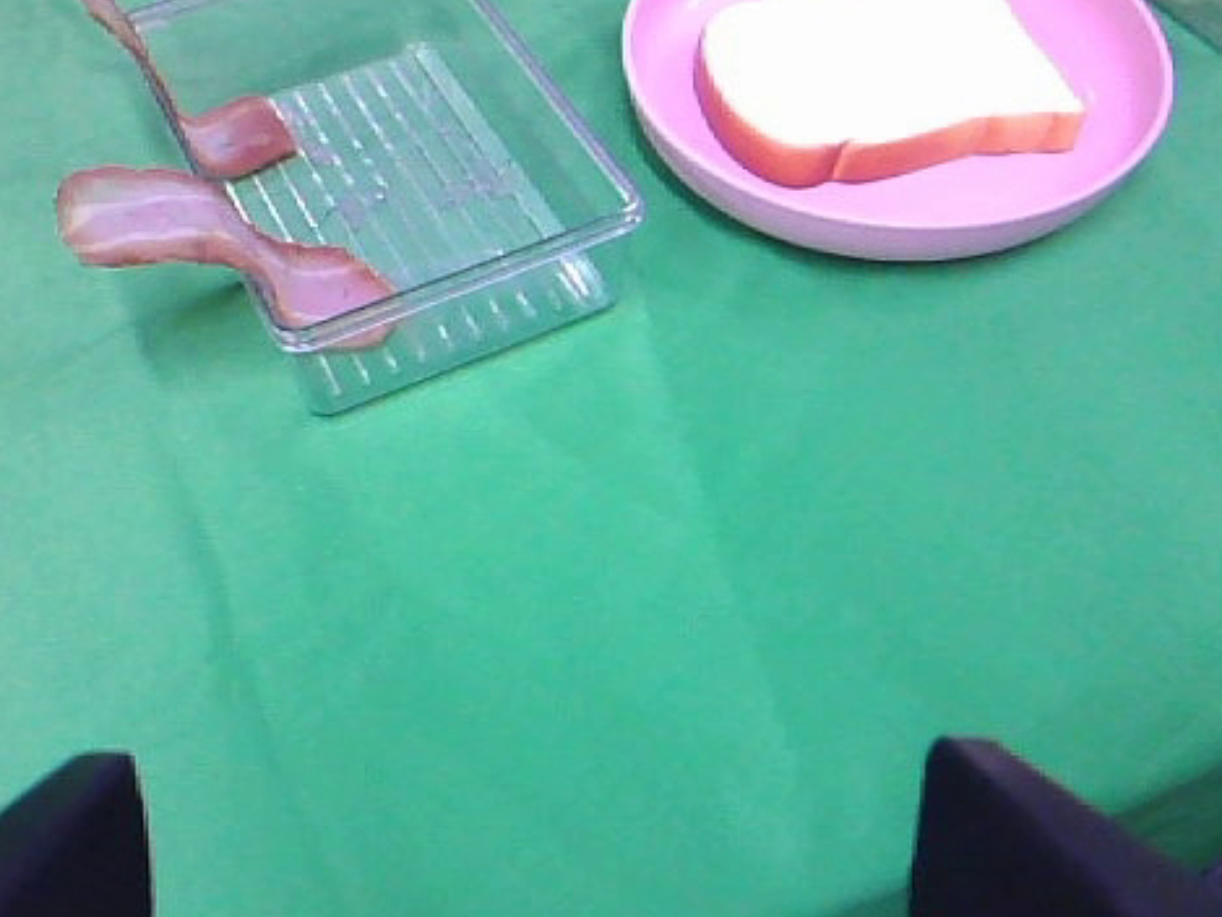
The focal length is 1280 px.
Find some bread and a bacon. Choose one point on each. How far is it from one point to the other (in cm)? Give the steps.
Bread: at (863, 74), depth ≈ 50.1 cm
Bacon: at (238, 136), depth ≈ 52.0 cm
Difference across the image ≈ 24.7 cm
Depth difference = 52.0 - 50.1 = 1.9 cm
Straight-line distance = √(difference across the image² + depth difference²) = √(24.7² + 1.9²) = 24.8 cm
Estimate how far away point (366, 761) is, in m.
0.37
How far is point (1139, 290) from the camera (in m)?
0.47
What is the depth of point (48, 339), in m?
0.47
